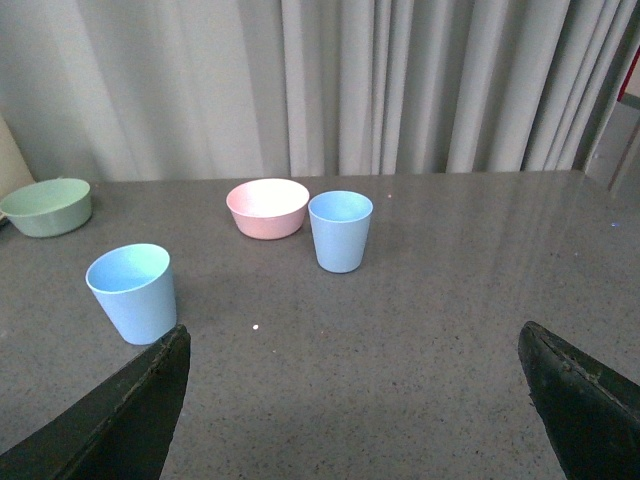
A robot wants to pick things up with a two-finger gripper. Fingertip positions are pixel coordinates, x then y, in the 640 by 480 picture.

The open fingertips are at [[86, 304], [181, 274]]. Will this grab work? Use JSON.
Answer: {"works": true}

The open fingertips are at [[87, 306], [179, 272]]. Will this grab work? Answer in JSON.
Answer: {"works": true}

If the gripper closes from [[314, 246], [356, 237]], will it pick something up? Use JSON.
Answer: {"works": false, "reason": "finger_hits_object"}

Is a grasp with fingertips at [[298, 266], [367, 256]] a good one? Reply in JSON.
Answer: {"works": false, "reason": "misses"}

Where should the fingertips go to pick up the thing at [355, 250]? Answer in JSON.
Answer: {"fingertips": [[303, 238], [376, 239]]}

